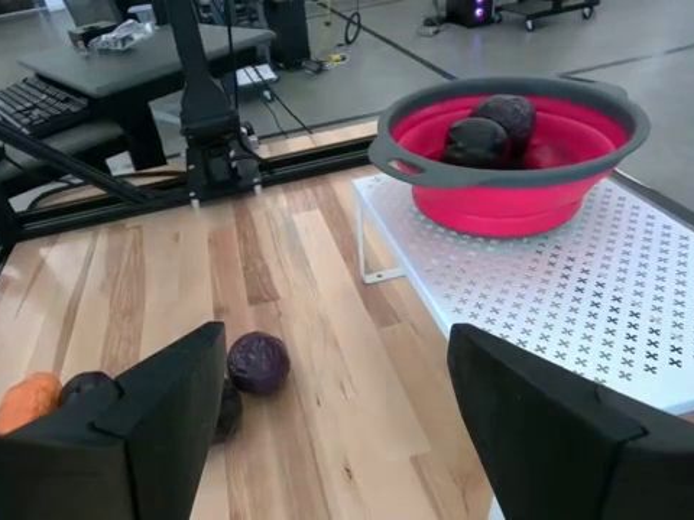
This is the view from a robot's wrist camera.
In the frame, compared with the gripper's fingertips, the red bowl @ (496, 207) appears higher.
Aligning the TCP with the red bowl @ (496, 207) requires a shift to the right.
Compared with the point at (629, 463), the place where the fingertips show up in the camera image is higher.
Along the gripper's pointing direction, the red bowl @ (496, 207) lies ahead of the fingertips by 24.5 cm.
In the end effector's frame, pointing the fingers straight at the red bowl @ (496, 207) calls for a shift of 14.1 cm right and 3.0 cm down.
